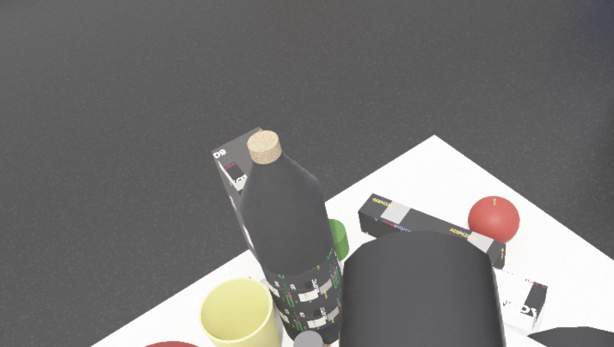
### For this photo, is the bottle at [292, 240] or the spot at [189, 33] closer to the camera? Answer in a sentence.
Weighing the bottle at [292, 240] against the spot at [189, 33] for camera distance, the nearer is the bottle at [292, 240].

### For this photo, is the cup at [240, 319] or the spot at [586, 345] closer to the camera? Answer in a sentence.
Weighing the cup at [240, 319] against the spot at [586, 345] for camera distance, the nearer is the spot at [586, 345].

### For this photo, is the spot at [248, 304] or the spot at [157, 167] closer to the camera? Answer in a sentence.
Weighing the spot at [248, 304] against the spot at [157, 167] for camera distance, the nearer is the spot at [248, 304].

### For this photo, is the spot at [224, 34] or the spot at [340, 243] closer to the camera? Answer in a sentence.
Weighing the spot at [224, 34] against the spot at [340, 243] for camera distance, the nearer is the spot at [340, 243].

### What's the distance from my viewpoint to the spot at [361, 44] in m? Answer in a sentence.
In camera coordinates, the spot at [361, 44] has a depth of 2.428 m.

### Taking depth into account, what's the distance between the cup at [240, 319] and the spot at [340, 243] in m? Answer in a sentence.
From the cup at [240, 319] to the spot at [340, 243] it is 0.169 m.

